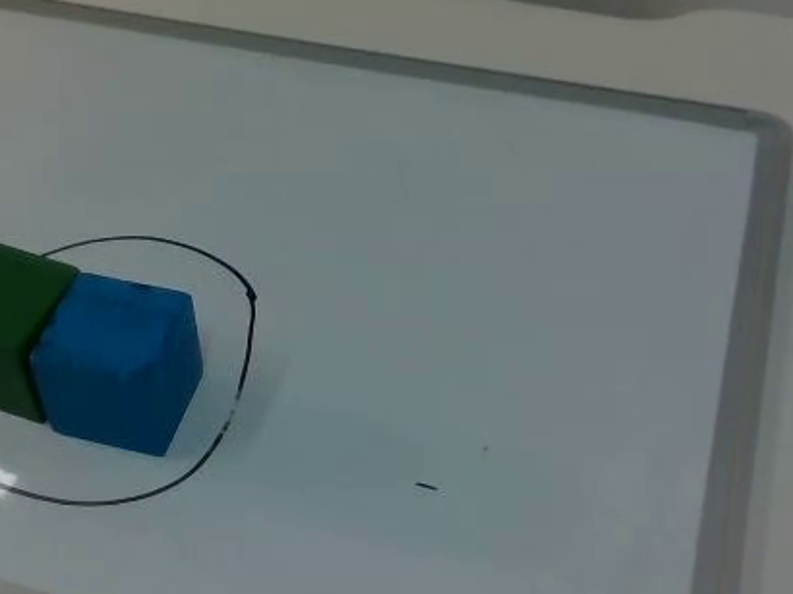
If you counted objects on each side of the photo's vertical midline, which side's count, left or right, would leave out the blue cube at (118, 355)?
right
If I put my fingers on the left side of the black drawn circle, from the camera's view, are they between the black drawn circle and the blue cube at (118, 355)?
yes
Stitching this image onto the left end of a panorama, would the black drawn circle sit nearer the stitch line than the far edge?
no
